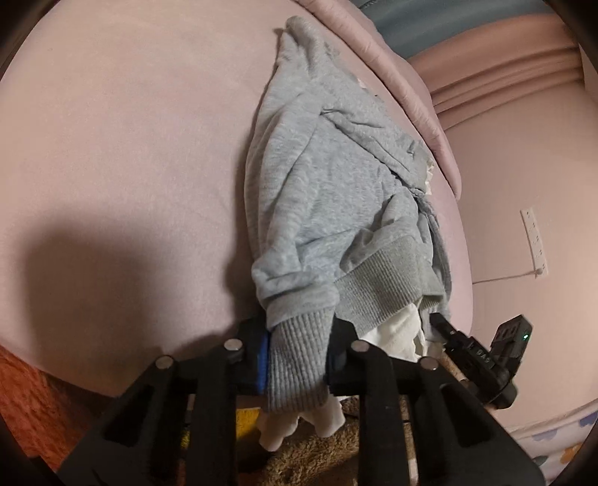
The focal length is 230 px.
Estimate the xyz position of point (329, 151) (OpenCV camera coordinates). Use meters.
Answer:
(0.024, -0.076, 0.175)

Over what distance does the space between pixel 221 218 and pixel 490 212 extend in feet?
5.091

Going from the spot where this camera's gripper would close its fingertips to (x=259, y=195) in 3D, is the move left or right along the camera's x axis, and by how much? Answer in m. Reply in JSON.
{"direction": "left", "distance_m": 0.022}

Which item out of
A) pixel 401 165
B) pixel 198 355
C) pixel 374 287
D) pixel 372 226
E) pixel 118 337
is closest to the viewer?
pixel 118 337

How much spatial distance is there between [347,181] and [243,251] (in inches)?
4.21

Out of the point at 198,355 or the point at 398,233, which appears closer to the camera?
the point at 198,355

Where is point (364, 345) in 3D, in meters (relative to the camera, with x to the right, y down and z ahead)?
(0.024, 0.037, 0.077)

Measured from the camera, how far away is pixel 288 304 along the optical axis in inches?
3.54

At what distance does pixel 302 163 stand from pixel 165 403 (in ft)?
0.470

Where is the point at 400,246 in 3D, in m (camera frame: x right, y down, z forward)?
(0.072, 0.001, 0.156)

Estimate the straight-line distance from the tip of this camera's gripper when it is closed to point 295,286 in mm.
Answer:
37

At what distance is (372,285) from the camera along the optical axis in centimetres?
14.5

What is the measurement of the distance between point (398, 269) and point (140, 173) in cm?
16.2

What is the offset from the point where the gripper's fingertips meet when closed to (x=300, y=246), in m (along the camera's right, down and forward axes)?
(0.001, -0.034, 0.002)

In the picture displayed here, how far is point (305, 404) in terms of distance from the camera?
0.231ft

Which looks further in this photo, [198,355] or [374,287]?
[374,287]

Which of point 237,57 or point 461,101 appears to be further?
point 461,101

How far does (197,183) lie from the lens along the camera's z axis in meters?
0.108

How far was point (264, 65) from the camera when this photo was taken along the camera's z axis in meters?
0.179

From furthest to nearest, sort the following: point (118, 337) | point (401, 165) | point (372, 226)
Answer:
1. point (401, 165)
2. point (372, 226)
3. point (118, 337)

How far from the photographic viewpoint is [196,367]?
0.220 feet

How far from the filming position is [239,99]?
143 millimetres

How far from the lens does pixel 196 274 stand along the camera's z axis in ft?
0.320

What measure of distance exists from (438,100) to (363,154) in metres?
1.651

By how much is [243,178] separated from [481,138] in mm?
1882

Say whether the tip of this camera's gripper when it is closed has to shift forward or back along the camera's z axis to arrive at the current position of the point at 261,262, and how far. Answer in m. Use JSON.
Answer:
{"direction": "back", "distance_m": 0.027}

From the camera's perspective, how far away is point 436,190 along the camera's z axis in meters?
0.602
